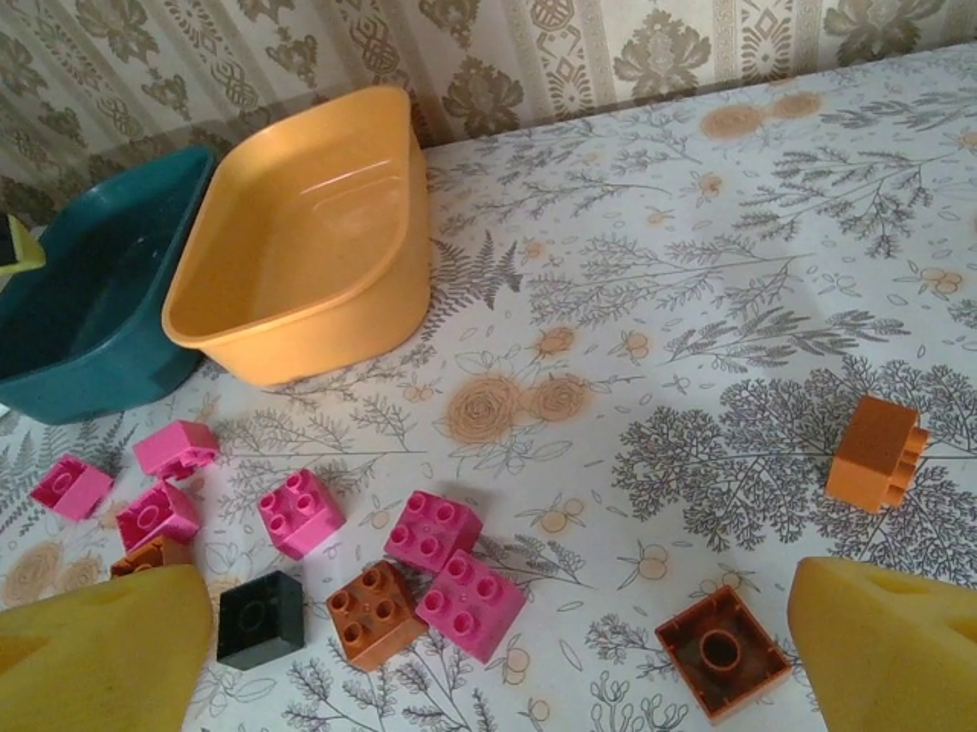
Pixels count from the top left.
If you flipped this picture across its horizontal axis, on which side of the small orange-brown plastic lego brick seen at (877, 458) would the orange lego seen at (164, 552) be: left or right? left
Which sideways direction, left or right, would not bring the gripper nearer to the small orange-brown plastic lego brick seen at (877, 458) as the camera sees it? left
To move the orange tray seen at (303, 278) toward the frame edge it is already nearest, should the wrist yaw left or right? right
